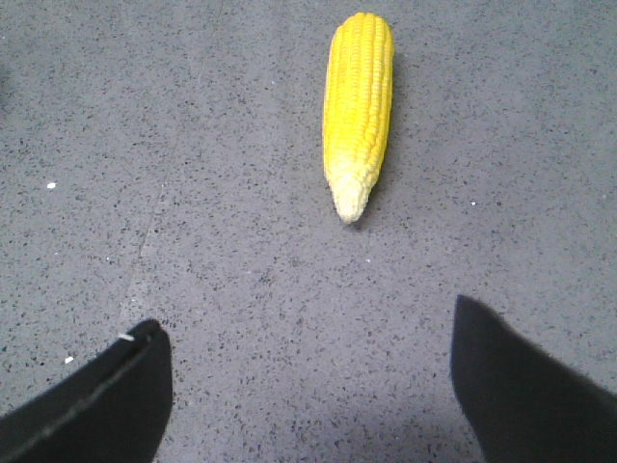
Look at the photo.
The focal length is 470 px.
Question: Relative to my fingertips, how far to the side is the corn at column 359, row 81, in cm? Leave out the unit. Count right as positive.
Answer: 3.3

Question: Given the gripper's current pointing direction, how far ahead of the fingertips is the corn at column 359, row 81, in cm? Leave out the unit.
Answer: 24.8

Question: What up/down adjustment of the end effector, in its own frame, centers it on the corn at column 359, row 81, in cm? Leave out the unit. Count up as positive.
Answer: 4.5

